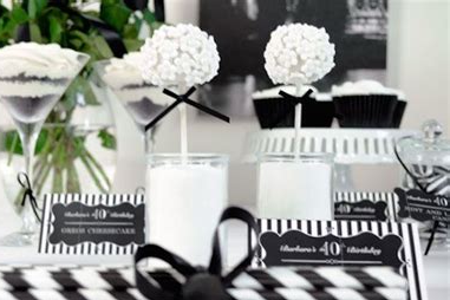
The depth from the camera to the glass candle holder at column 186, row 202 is 72 centimetres.
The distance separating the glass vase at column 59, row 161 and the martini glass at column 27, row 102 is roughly 11 centimetres.
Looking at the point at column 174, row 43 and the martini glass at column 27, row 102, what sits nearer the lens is the point at column 174, row 43.
